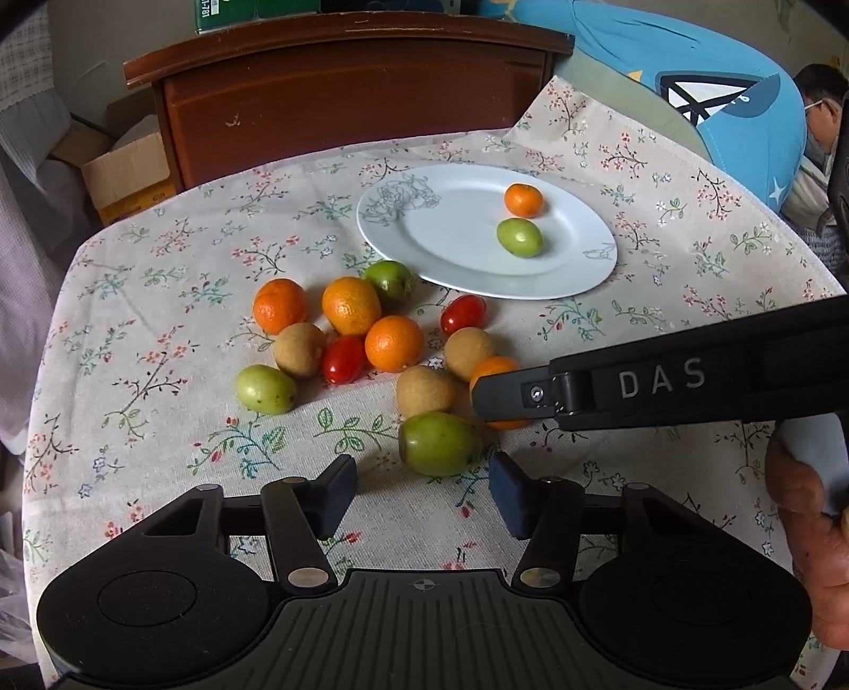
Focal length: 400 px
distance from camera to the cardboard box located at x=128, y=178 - 359 mm
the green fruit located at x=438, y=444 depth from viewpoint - 155 mm
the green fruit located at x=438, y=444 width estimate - 35 mm
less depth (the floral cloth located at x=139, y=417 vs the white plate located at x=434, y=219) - the floral cloth
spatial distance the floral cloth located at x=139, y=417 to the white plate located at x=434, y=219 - 254 mm
